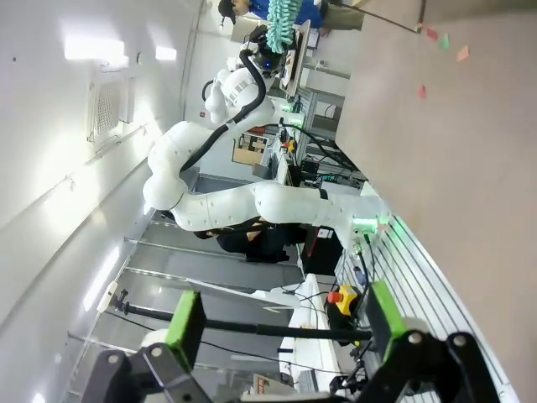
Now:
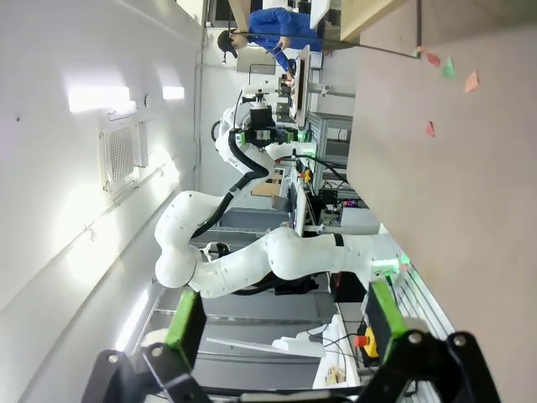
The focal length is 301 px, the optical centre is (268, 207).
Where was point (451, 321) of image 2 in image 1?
[432, 257]
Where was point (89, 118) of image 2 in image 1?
[82, 68]
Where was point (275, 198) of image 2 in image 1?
[256, 166]
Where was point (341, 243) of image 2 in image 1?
[326, 197]
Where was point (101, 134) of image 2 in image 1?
[92, 85]
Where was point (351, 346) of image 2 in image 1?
[323, 302]
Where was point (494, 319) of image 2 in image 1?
[473, 250]
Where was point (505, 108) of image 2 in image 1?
[490, 74]
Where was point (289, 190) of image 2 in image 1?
[271, 160]
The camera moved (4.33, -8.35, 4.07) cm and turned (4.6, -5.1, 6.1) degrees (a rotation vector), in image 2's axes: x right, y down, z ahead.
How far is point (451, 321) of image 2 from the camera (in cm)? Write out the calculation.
Match in image 1: (432, 257)
Lens distortion: too large to triangulate
Depth ≈ 37.1 cm
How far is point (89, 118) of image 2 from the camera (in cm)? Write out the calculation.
Match in image 1: (82, 68)
Lens distortion: too large to triangulate
Depth ≈ 218.5 cm
